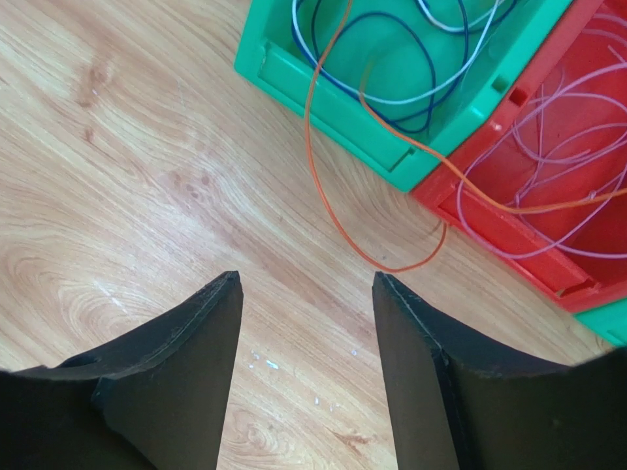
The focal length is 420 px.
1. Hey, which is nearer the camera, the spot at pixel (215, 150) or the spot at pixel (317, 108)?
the spot at pixel (317, 108)
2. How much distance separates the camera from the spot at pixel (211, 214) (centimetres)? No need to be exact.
27 cm
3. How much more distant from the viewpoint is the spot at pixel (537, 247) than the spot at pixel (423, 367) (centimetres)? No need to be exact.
14 cm
